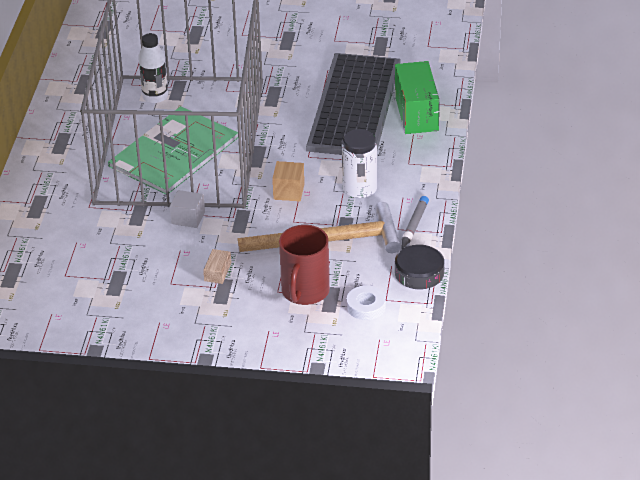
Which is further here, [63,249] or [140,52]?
[140,52]

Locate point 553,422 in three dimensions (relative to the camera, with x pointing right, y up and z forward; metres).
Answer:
(0.467, -0.365, 4.028)

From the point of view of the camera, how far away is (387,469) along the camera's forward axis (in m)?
3.150

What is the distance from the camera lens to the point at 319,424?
3.105 m

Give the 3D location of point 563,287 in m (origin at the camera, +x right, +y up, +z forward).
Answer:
(0.523, -0.102, 4.330)

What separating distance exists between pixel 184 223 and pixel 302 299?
0.298 m

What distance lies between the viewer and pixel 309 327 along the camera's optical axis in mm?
3369

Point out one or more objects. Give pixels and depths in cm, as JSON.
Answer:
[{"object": "hammer", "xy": [338, 233], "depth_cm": 351.8}, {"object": "keyboard", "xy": [352, 100], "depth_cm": 381.5}]

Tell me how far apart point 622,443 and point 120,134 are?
3.805 feet

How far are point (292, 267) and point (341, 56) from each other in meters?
0.697

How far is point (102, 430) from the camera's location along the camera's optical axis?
318.1 cm

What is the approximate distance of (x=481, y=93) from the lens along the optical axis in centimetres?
486.2

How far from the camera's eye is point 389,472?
3.154 m

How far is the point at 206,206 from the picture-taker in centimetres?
360.7

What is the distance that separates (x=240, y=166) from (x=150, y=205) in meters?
0.191

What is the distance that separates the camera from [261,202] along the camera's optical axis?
11.874 ft

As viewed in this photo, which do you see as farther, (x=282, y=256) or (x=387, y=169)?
(x=387, y=169)

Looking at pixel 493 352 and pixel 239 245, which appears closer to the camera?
pixel 239 245
